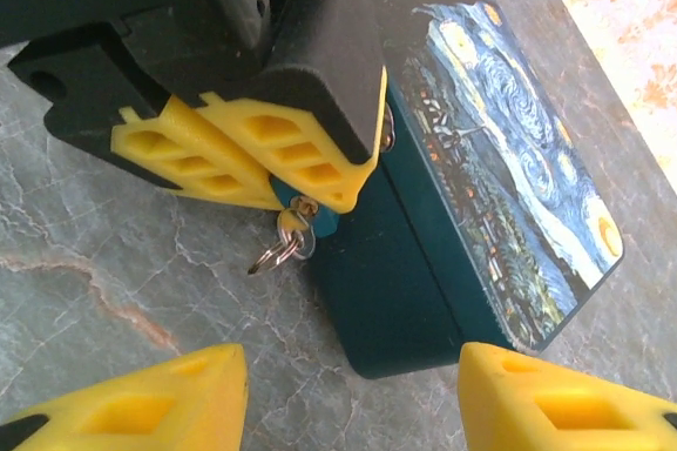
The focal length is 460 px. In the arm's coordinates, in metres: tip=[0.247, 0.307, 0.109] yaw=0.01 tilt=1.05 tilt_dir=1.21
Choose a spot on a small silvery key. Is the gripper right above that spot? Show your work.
Small silvery key: pixel (291, 236)
Spot straight below the gripper: (213, 394)
Offset right in the picture: about -0.001 m
Offset up in the picture: about 0.040 m
Picture right, in the arm's axes = (cos(yaw), sin(yaw)) = (cos(0.01), sin(0.01)) = (1.000, 0.010)
Picture up, in the arm's axes = (-sin(yaw), cos(yaw)) = (-0.010, 1.000)
Move = offset right * picture right + offset up * picture up = -0.001 * (1.000, 0.010) + 0.040 * (-0.010, 1.000) = (-0.001, 0.040) m
Target = tip + move = (0.247, 0.307) + (-0.001, 0.040) = (0.246, 0.347) m
Distance to move = sqrt((-0.001)^2 + 0.040^2) = 0.040 m
Lined up (within 0.02 m)? 0.040 >= 0.02, so no
